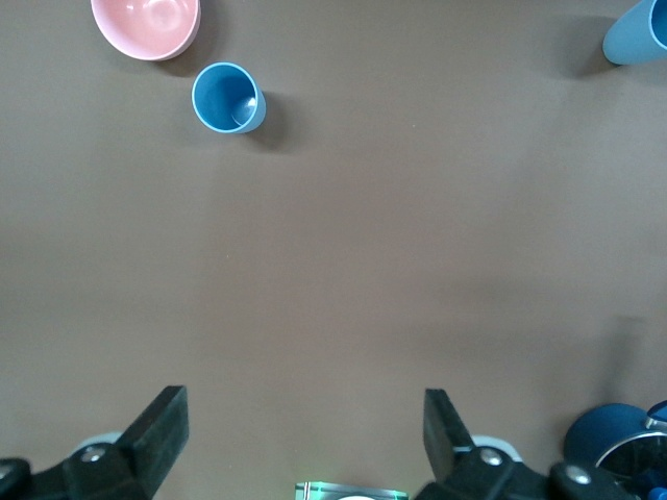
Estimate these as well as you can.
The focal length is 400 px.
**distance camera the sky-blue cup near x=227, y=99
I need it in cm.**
55.4 centimeters.

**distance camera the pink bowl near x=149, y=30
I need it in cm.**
54.5 centimeters.

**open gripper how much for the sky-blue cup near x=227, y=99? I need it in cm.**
8.5 centimeters.

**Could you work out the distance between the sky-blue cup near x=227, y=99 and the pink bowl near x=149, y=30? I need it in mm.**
140 millimeters.

